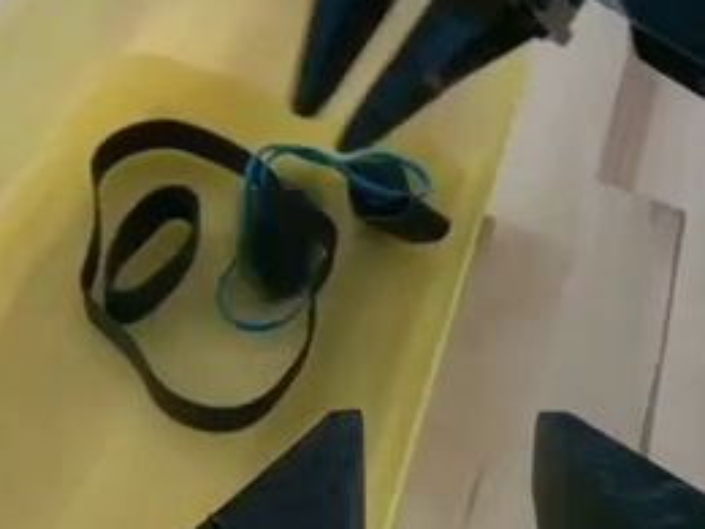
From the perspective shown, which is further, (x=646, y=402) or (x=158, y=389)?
(x=646, y=402)

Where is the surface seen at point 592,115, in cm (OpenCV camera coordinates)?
(11.6, -7.1, 42.2)

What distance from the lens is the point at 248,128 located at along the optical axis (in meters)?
0.384

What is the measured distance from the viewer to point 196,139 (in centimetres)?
36.1

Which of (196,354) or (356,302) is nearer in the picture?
(196,354)

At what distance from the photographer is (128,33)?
396 mm

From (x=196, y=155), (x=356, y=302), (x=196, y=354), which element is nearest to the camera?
(x=196, y=354)

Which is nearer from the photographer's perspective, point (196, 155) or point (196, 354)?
point (196, 354)

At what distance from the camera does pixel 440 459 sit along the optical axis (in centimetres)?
30.1

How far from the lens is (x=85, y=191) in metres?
0.349

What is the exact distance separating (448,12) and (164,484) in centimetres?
17.0

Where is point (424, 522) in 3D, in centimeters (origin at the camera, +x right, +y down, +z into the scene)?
(2.4, 8.5, 28.7)

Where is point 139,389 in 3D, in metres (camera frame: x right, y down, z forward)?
(-0.072, 0.043, 0.300)

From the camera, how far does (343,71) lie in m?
0.285

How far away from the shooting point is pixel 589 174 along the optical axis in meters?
0.397

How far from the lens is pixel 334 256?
0.339 meters

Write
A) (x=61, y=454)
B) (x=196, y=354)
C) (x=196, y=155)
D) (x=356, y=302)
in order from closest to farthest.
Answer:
(x=61, y=454) < (x=196, y=354) < (x=356, y=302) < (x=196, y=155)

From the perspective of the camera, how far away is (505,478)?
0.984ft

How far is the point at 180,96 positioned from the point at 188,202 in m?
0.076

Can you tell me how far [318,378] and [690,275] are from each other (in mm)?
169

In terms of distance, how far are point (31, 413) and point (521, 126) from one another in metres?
0.248

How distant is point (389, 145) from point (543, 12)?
0.148 metres

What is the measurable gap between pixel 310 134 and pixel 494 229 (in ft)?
0.295
